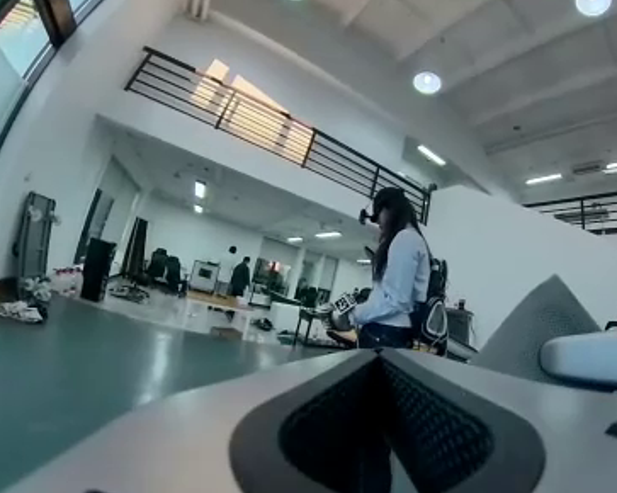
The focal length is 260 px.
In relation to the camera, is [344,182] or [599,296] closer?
[599,296]

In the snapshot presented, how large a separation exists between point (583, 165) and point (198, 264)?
9.194 metres

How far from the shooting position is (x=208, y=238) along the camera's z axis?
20.066 ft

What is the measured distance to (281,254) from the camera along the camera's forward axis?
21.215 feet

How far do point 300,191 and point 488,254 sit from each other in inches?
125.19

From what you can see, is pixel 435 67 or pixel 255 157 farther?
pixel 435 67

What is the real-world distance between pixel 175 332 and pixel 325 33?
5355 millimetres

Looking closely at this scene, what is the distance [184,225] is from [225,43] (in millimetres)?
3899

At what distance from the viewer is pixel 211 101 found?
3512mm

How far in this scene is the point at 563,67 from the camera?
104.30 inches

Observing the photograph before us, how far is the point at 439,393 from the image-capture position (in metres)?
0.068

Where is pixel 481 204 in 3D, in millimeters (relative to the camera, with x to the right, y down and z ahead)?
(2973, -708, 3754)

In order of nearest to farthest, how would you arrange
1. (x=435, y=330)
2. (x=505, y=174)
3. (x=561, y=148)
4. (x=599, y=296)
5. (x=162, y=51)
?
1. (x=435, y=330)
2. (x=599, y=296)
3. (x=162, y=51)
4. (x=561, y=148)
5. (x=505, y=174)

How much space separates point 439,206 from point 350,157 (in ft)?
6.584

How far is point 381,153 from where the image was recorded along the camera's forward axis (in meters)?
4.769

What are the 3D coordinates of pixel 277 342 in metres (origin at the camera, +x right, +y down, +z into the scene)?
(-0.511, 1.499, 4.048)

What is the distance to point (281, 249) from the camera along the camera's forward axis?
6.470m

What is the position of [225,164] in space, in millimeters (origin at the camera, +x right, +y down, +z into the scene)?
(-1152, -1087, 3445)

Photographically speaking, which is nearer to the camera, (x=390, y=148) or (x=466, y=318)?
(x=466, y=318)

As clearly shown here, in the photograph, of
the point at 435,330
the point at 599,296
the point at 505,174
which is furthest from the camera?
the point at 505,174

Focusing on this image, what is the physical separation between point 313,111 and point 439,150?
9.554ft

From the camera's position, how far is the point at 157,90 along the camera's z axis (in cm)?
315.1

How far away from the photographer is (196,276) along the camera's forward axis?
396.4 cm
